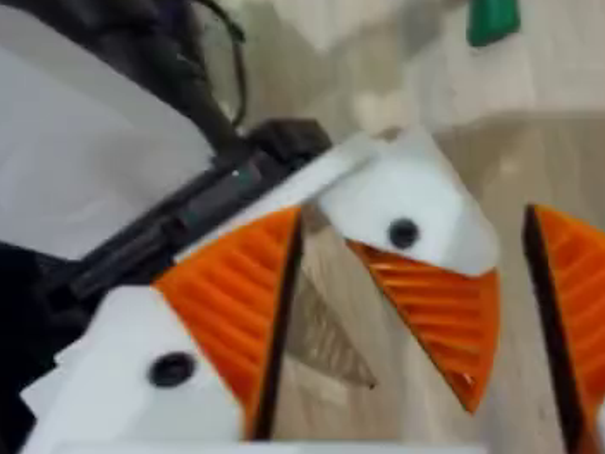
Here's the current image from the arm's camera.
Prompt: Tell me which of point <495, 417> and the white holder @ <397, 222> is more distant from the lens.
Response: point <495, 417>

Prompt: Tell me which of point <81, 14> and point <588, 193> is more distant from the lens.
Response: point <588, 193>

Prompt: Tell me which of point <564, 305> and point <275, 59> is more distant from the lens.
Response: point <275, 59>

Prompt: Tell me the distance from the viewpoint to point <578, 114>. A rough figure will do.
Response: 33 centimeters

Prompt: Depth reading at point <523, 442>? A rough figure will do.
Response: 38 centimeters

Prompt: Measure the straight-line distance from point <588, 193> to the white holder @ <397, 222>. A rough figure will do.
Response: 19 centimeters

